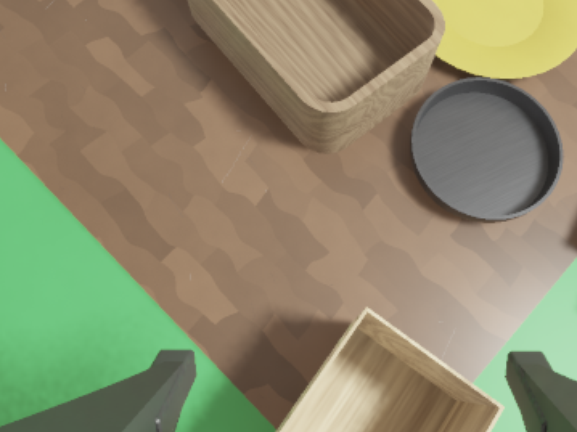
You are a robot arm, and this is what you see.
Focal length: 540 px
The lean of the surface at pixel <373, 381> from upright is 90 deg.
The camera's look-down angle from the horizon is 74 deg.
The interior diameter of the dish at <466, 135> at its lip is 11 centimeters.
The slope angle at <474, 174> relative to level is 0 deg.
